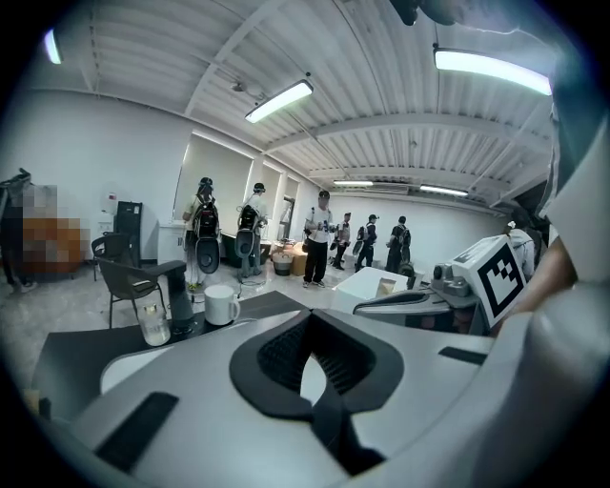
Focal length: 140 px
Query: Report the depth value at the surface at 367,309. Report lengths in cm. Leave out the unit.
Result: 14.1
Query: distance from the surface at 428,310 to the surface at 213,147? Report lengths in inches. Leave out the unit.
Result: 145.5
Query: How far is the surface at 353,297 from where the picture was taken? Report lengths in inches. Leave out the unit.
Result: 48.0
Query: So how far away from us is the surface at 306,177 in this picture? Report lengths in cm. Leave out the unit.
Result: 453.5
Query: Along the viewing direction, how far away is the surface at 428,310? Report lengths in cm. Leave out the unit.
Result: 10.7
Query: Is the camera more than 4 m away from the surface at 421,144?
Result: no
